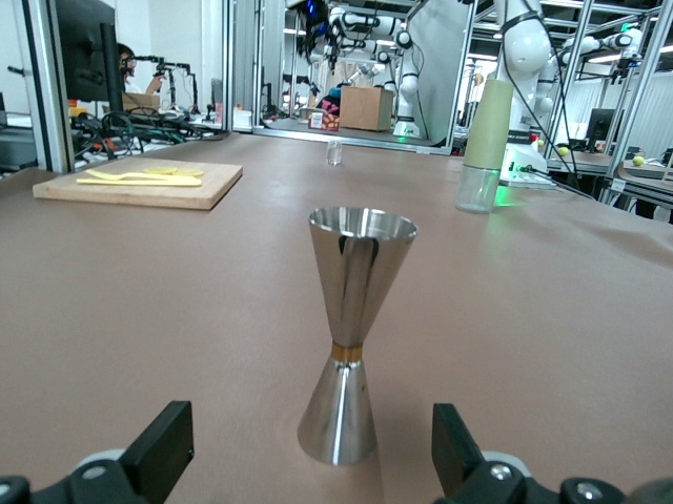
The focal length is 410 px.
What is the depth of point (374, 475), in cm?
19.1
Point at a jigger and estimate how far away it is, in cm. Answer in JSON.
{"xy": [361, 244], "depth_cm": 15.5}
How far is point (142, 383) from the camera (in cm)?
23.3
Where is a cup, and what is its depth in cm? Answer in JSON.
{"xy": [332, 144], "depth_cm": 124.8}
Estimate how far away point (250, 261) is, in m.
0.425
